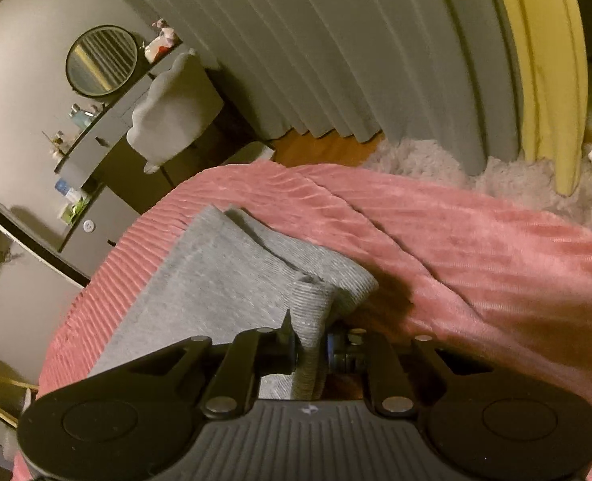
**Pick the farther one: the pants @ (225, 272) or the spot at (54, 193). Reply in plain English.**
Out of the pants @ (225, 272) and the spot at (54, 193), the one further from the camera is the spot at (54, 193).

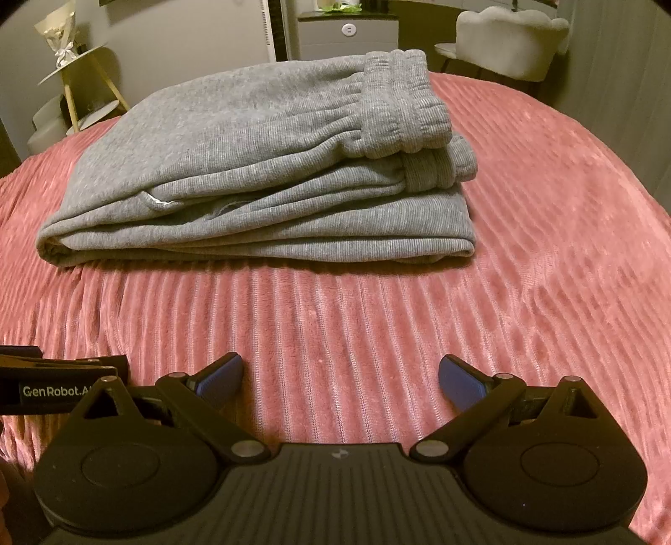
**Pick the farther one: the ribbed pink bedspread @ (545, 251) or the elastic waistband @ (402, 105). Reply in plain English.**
Out of the ribbed pink bedspread @ (545, 251) and the elastic waistband @ (402, 105), the one further from the camera is the ribbed pink bedspread.

